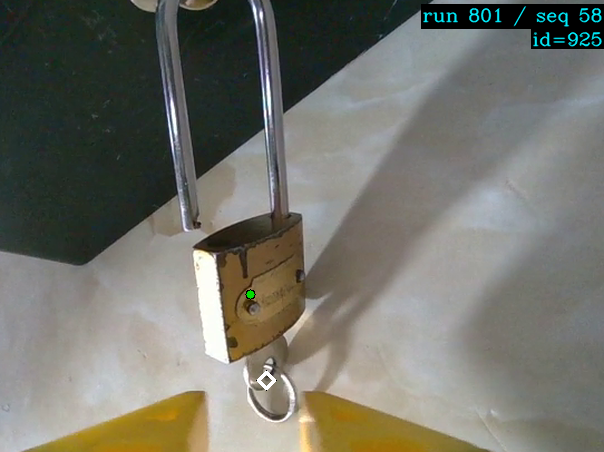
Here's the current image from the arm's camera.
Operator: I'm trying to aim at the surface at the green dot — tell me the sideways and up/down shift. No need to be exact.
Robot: 1 millimeter to the left; 24 millimeters up
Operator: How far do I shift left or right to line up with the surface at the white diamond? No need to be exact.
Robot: 3 millimeters to the right
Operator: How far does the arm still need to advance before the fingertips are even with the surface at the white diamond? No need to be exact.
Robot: approximately 19 millimeters
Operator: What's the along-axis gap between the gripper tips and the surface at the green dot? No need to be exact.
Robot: approximately 10 millimeters
